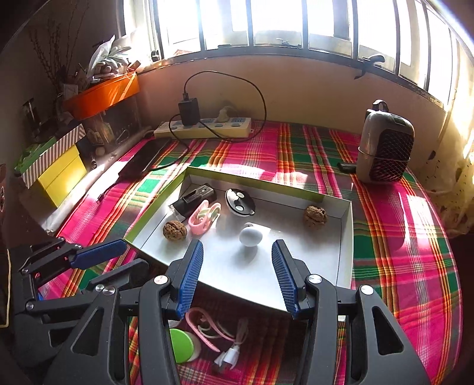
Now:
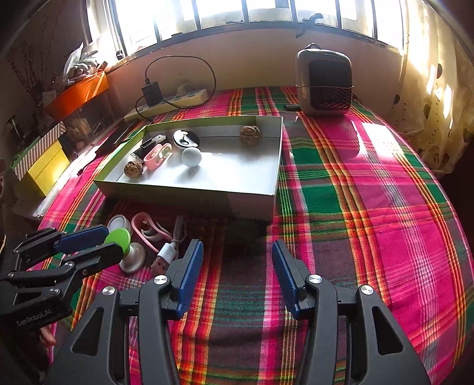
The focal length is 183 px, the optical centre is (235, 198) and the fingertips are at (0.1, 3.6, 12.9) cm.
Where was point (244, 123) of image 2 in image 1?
[309, 198]
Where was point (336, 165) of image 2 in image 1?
[385, 261]
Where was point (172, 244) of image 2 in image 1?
[235, 348]
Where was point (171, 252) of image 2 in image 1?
[235, 357]
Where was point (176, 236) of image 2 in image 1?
[239, 340]
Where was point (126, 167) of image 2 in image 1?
[166, 229]
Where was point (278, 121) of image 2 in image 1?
[345, 204]
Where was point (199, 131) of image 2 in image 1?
[254, 192]
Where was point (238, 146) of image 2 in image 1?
[299, 224]
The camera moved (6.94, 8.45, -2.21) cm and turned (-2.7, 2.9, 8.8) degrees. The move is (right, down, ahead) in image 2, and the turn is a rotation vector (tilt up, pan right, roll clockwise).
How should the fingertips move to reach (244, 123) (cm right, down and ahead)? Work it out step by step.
Match in image 1: (309, 198)
Lens distortion: too large to triangulate
Depth by eye ~ 24.7 cm
Right of the camera ~ 1.3 cm
Down from the camera ~ -10.9 cm
Offset = (right, down, depth) - fingertips = (1.3, -10.9, 24.7) - (0.1, 3.6, 12.9) = (1.2, -14.5, 11.8) cm
Between the fingers? no
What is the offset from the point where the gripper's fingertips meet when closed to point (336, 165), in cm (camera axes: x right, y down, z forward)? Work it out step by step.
Match in image 1: (385, 261)
Lens distortion: too large to triangulate
Depth by eye ~ 20.2 cm
Right of the camera ~ 12.7 cm
Down from the camera ~ -4.1 cm
Offset = (right, down, depth) - fingertips = (12.7, -4.1, 20.2) - (0.1, 3.6, 12.9) = (12.6, -7.7, 7.3) cm
Between the fingers? no
